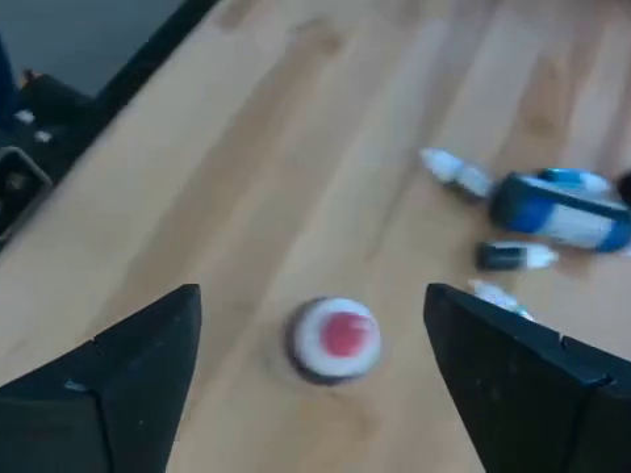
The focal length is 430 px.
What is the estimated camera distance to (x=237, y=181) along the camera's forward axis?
0.269 m

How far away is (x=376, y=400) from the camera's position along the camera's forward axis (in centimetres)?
24.0

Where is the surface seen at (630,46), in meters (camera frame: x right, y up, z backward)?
(0.264, 0.160, -0.378)

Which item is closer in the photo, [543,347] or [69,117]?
[543,347]

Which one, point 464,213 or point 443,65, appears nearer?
point 464,213

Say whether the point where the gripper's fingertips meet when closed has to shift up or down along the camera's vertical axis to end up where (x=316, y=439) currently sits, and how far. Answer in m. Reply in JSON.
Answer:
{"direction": "down", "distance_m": 0.089}

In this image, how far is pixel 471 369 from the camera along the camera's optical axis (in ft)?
0.296

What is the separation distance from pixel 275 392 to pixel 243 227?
0.317ft

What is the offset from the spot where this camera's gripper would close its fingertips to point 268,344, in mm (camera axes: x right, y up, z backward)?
(-29, -42, -130)

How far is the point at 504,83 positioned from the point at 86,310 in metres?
0.333

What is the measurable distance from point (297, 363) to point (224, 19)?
249mm

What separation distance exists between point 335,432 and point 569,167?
249 mm

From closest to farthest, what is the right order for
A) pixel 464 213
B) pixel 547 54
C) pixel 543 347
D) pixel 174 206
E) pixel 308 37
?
pixel 543 347, pixel 174 206, pixel 464 213, pixel 308 37, pixel 547 54

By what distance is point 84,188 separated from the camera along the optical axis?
0.818ft

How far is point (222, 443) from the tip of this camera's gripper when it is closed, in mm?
149

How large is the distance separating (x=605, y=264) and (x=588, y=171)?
0.071 m

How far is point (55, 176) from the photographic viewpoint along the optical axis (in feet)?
0.809

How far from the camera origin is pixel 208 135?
0.276 meters

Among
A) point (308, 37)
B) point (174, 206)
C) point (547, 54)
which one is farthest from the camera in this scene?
point (547, 54)

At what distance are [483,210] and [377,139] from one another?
0.278ft

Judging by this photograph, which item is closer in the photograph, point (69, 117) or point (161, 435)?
point (161, 435)

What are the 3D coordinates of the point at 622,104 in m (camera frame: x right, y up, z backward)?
(0.241, 0.104, -0.352)

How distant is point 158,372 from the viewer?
7.5 cm

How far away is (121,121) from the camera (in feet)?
0.881

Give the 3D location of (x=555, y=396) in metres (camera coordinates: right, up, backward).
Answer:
(0.037, -0.025, -0.068)

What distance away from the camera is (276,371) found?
23.5 cm

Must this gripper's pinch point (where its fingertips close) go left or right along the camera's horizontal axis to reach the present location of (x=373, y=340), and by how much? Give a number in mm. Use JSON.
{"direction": "right", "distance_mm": 31}
